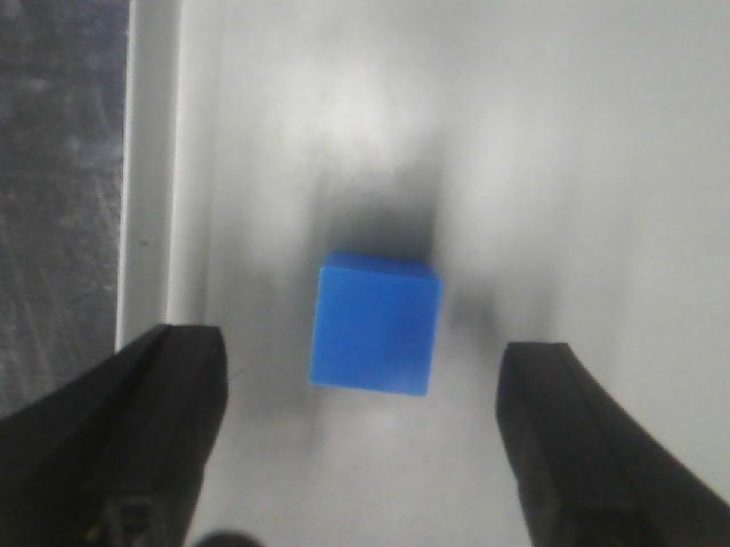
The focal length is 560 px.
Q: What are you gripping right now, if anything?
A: Nothing, the fingers are open
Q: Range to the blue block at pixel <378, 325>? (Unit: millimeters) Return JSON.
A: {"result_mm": 166}
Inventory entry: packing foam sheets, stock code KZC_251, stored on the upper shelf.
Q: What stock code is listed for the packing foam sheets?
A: KZC_251
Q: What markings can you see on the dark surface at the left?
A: It has faint, pale scratches and smudges.
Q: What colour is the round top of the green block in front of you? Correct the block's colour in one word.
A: Blue
